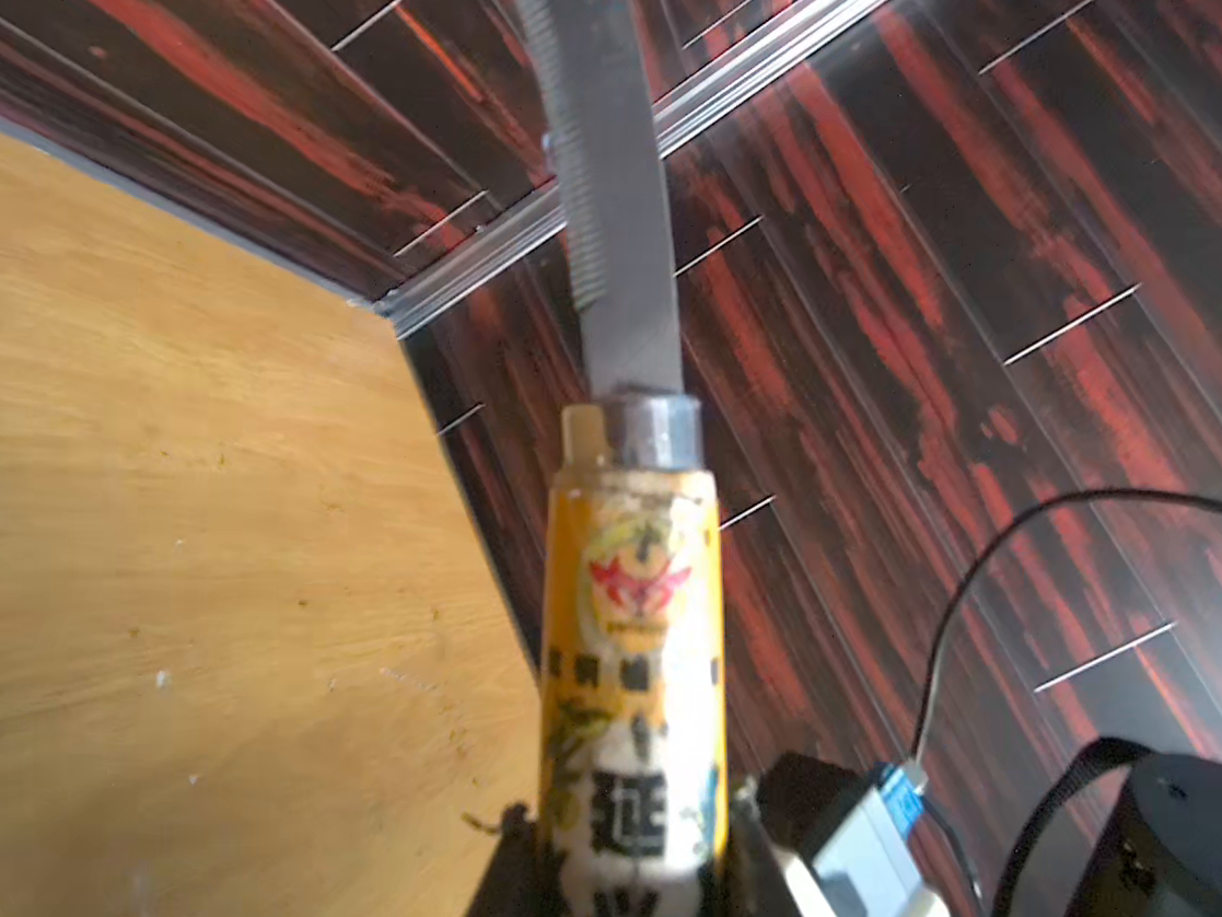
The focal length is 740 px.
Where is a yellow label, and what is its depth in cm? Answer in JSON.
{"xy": [632, 827], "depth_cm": 6.7}
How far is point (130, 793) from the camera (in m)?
0.304
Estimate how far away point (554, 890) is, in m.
0.069
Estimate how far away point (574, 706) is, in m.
0.068
